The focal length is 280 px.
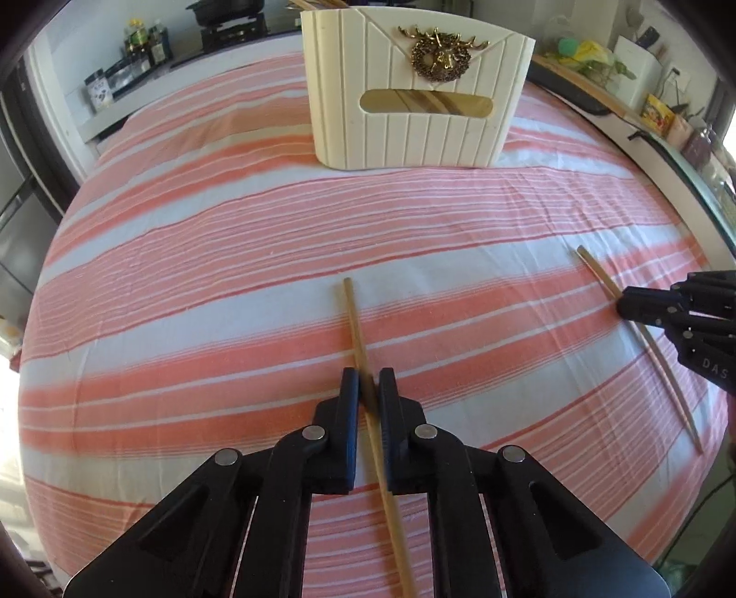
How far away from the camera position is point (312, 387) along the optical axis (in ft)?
0.403

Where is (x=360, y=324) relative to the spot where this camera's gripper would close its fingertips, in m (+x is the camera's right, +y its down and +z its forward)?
(-0.002, -0.025, 0.007)

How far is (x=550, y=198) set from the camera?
19.3 cm

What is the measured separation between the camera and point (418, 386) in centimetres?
12.4

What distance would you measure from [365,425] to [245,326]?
0.076m

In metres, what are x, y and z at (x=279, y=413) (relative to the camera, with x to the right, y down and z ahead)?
(-0.038, 0.049, 0.117)

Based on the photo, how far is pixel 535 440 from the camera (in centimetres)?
10.8

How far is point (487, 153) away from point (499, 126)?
0.090 feet

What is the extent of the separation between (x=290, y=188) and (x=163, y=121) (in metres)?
0.337

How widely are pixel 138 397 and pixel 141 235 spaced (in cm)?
12.8

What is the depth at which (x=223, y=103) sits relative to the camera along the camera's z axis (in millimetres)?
282

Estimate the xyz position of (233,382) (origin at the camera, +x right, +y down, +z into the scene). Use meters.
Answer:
(-0.063, 0.037, 0.122)

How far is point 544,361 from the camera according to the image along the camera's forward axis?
0.419ft

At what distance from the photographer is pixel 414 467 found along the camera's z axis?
6.9 cm

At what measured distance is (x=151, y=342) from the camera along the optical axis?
0.129 m

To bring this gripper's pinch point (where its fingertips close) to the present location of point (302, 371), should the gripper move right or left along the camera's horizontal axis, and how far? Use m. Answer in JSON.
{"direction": "left", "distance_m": 0.029}

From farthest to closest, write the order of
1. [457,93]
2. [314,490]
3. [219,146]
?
[219,146]
[457,93]
[314,490]

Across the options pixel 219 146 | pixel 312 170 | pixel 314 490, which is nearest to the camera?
pixel 314 490

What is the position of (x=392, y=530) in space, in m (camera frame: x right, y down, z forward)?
(0.011, 0.096, 0.092)

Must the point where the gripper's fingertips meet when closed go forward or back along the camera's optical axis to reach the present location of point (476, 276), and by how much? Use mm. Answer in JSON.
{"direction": "forward", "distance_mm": 22}

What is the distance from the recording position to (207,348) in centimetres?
12.9

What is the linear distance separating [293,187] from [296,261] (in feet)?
0.218

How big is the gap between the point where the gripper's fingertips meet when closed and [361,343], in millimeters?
16

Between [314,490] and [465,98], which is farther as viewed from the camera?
[465,98]

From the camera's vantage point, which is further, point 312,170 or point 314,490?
point 312,170

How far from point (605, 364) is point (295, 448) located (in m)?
0.176

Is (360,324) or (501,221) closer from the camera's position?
(360,324)
